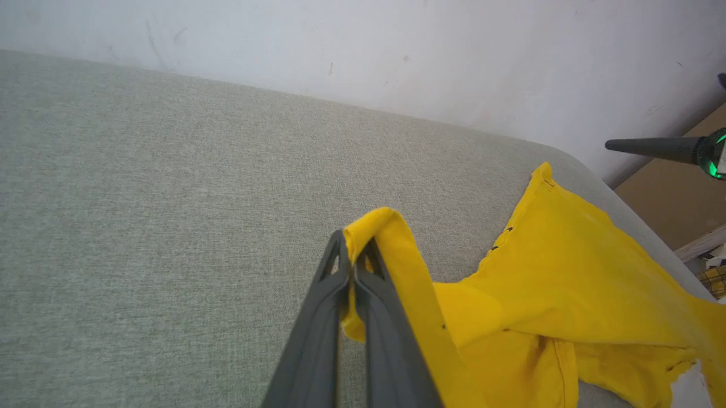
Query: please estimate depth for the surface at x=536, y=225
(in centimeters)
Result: roughly 29.1cm
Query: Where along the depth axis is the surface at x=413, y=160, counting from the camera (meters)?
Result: roughly 0.309m
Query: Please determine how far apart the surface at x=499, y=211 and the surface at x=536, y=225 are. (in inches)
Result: roughly 1.7in
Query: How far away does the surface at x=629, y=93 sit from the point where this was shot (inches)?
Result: roughly 26.3in
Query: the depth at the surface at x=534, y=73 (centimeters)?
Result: roughly 57.1cm
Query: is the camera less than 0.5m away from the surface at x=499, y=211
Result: yep
